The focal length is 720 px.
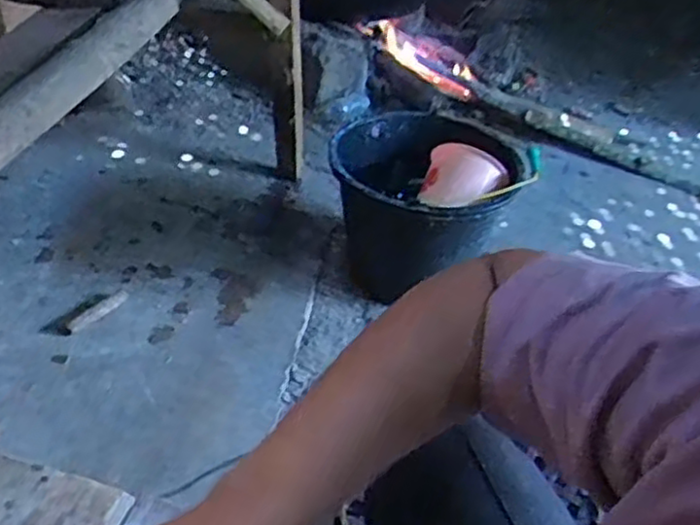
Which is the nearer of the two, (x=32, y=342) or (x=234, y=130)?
(x=32, y=342)

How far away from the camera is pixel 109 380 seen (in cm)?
108.3

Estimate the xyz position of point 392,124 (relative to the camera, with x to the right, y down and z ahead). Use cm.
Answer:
(7.8, -25.5, 133.6)

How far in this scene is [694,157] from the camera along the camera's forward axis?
1862 millimetres

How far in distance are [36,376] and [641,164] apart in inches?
57.22

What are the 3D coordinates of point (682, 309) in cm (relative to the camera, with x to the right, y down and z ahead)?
(13.8, 2.0, 30.0)

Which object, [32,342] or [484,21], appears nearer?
[32,342]

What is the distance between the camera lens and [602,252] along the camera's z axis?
150.0 cm

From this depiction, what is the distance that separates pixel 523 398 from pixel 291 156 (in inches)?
49.12

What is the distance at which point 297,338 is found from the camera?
3.967ft

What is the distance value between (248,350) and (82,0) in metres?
0.731

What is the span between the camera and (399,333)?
16.27 inches

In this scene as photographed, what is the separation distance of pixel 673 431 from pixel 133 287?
109.6cm

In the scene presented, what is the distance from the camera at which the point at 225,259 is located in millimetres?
1339

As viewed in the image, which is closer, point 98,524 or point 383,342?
point 383,342

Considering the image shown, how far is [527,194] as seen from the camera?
62.04 inches

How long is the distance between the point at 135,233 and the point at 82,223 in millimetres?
107

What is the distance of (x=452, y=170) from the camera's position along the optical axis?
46.55 inches

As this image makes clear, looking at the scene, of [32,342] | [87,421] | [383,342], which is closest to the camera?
[383,342]

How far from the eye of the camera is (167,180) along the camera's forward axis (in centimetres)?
151.8

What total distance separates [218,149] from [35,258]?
0.503 m

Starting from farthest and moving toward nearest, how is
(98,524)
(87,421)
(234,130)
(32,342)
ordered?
1. (234,130)
2. (32,342)
3. (87,421)
4. (98,524)

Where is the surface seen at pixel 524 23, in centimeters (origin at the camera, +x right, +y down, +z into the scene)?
(50.7, -69.3, 209.3)
